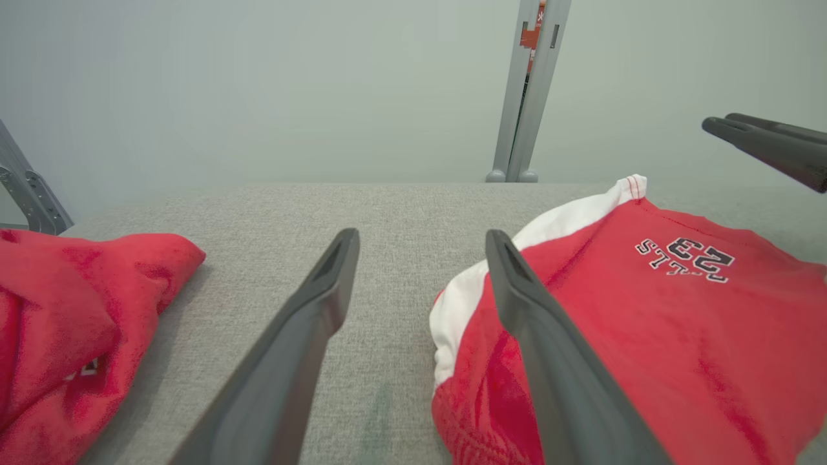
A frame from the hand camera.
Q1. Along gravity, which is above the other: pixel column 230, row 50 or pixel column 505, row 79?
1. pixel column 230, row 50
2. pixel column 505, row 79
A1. 1

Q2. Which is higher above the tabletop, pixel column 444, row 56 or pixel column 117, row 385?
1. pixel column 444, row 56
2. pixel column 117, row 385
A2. 1

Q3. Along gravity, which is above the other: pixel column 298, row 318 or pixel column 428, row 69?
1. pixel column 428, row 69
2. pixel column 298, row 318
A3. 2

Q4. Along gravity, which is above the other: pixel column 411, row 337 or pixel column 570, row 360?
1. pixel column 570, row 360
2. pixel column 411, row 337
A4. 1

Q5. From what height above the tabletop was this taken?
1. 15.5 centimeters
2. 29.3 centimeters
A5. 1

